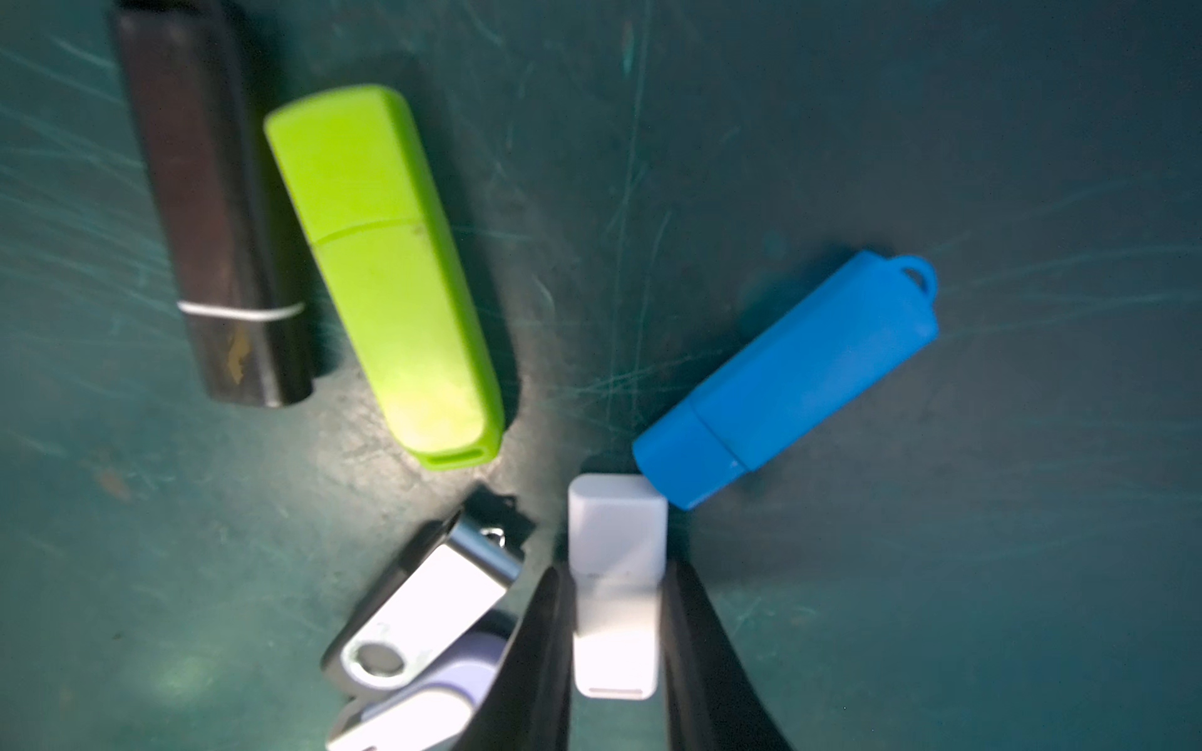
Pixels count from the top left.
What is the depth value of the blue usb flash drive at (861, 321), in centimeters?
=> Somewhere near 6.7 centimeters.
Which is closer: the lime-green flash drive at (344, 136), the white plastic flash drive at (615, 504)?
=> The lime-green flash drive is in front.
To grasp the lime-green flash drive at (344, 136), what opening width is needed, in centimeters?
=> About 2.1 centimeters, judging by the image.
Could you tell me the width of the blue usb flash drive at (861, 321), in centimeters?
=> 1.7 centimeters
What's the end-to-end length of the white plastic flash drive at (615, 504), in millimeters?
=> It comes to about 50 millimeters.
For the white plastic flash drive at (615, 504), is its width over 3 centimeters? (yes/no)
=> no
